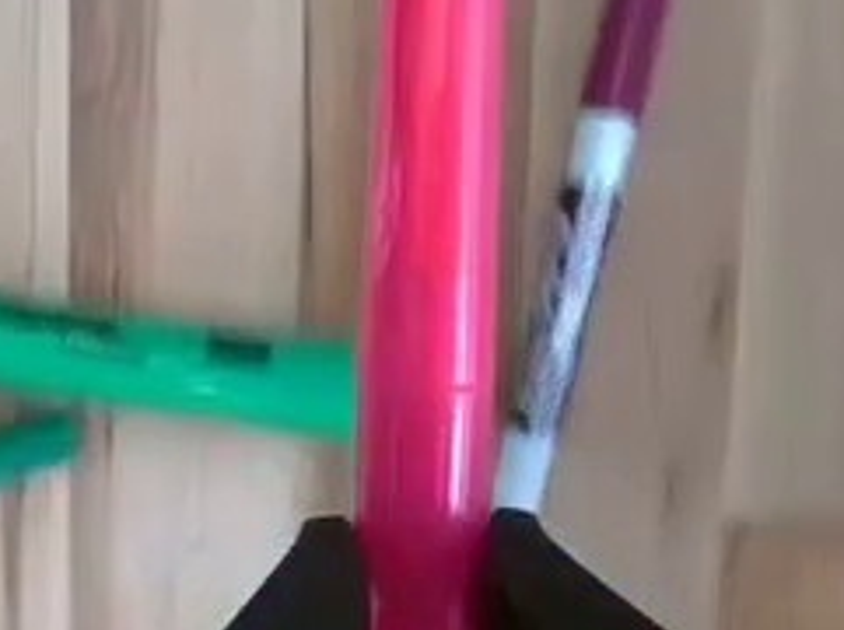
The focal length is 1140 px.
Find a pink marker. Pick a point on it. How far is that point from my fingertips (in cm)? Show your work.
Where the fingertips would meet: pixel (423, 561), depth ≈ 10.9 cm
Pink marker: pixel (429, 250), depth ≈ 9.7 cm
Ahead = object depth − fingertip depth = 9.7 − 10.9 = -1.2 cm
Right of the fingertips ≈ -0.1 cm
Down from the fingertips ≈ -2.9 cm
Total distance = √(ahead² + right² + down²) = √((-1.2)² + (-0.1)² + (-2.9)²) = 3.1 cm
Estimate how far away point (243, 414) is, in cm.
21.2
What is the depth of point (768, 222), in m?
0.23
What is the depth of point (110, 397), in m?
0.21
